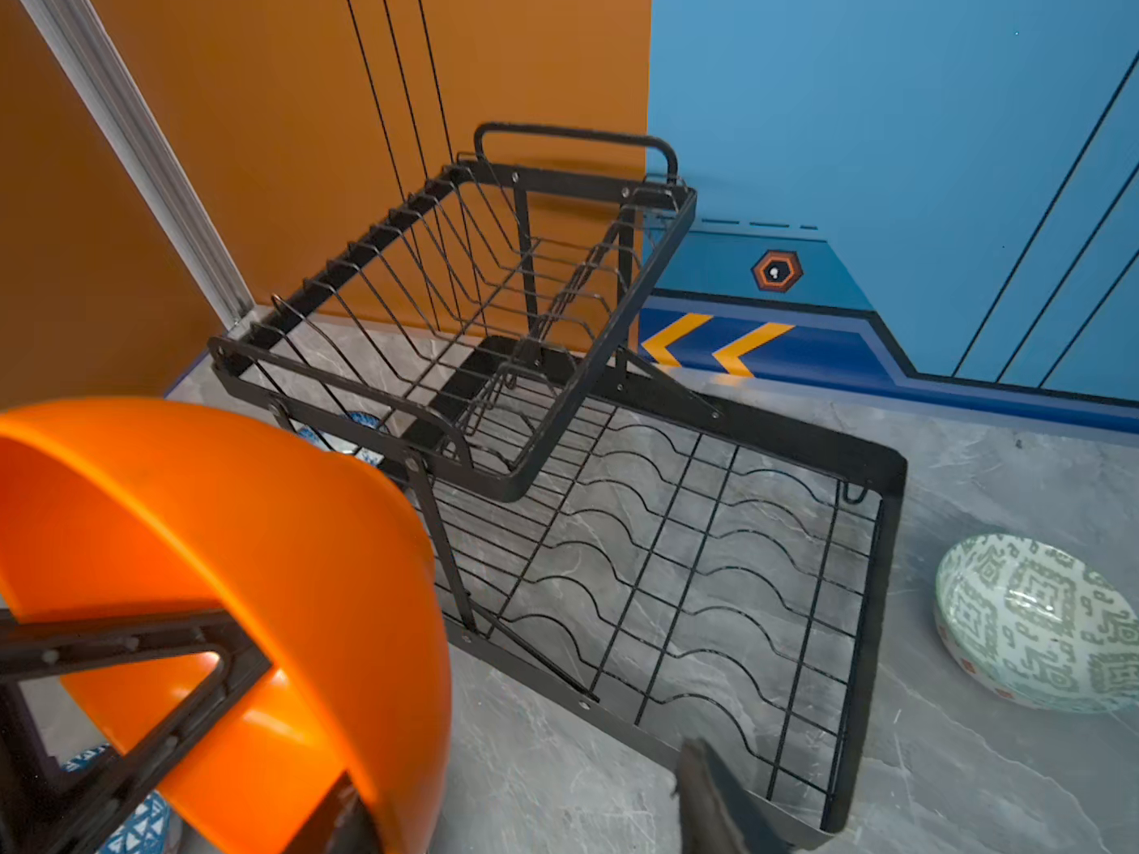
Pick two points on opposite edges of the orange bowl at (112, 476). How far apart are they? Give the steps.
Actual span ≈ 9.1 cm
Edge pixels: (81, 399), (432, 826)
Span in pixels = sqrt((432 - 81)^2 + (826 - 399)^2) = 553 px
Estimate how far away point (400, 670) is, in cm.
9.1
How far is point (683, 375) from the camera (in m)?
0.646
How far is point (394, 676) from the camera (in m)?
0.090
